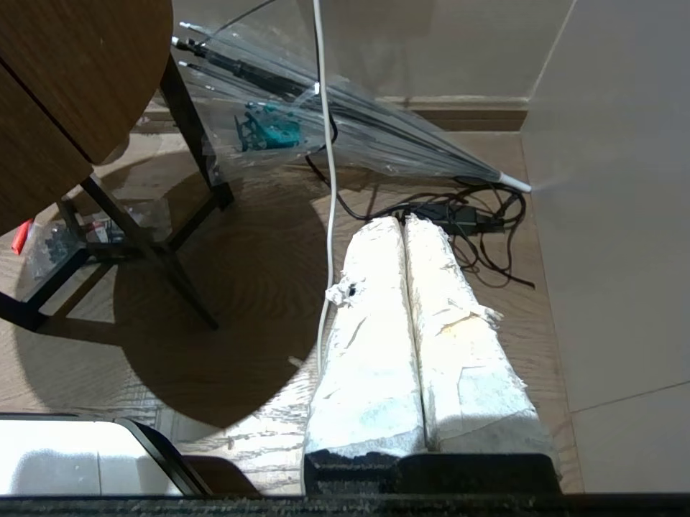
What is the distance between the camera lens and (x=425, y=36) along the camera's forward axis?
669 mm

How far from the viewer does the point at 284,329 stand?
0.72 metres

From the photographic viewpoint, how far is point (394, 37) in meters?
0.67

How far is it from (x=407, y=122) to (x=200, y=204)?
1.175 feet

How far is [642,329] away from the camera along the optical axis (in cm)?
44.6

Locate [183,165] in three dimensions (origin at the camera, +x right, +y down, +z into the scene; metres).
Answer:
(-0.294, -0.170, 0.849)

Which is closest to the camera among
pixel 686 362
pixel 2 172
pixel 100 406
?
pixel 2 172

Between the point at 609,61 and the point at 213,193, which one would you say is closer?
the point at 609,61

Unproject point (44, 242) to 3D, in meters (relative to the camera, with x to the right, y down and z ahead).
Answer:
(-0.504, -0.027, 0.783)

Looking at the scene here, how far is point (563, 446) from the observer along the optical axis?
0.63 meters

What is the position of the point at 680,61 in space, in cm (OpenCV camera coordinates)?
(29.6, -17.4, 39.1)

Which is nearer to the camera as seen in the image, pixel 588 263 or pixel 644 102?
pixel 644 102

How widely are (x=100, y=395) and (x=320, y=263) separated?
0.38 metres

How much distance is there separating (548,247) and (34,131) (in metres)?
0.65

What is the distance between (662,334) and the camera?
0.42m

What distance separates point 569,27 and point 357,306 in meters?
0.69

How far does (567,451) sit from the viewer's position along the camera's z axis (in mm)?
620

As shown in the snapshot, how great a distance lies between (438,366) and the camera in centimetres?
7.9

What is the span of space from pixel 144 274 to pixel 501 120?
0.67m

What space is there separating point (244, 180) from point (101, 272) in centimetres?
28.2

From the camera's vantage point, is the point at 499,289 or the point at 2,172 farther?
the point at 499,289

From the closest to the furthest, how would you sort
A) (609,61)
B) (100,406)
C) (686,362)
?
(686,362)
(609,61)
(100,406)

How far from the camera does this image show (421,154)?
0.75 metres
